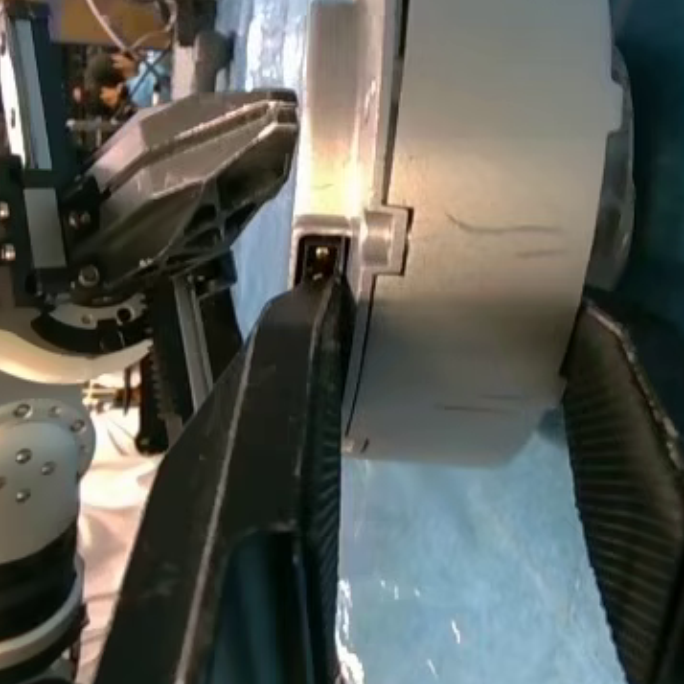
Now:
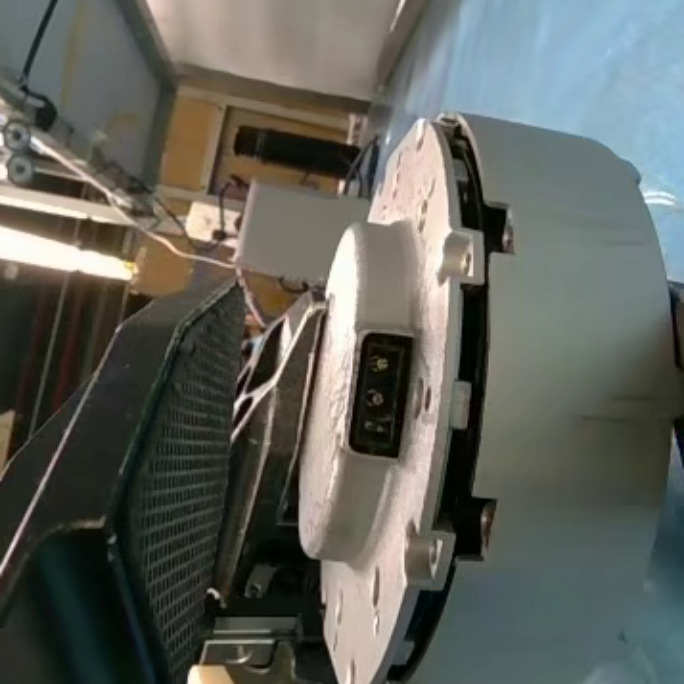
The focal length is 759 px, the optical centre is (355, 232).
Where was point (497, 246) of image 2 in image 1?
moved
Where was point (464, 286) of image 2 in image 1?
moved
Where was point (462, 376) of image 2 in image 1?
moved
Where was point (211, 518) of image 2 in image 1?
on the gripper
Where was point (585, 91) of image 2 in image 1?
out of view
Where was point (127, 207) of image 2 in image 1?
out of view
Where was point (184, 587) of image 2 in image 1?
on the gripper
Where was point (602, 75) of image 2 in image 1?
out of view
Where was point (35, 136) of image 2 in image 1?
out of view
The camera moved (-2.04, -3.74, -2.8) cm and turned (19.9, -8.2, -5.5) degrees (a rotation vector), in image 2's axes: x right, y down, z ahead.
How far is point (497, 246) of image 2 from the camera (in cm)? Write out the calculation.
Match in image 1: it moved, so can't triangulate
Estimated depth ~ 9.6 cm
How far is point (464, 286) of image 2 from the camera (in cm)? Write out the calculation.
Match in image 1: it moved, so can't triangulate
Estimated depth ~ 9.1 cm
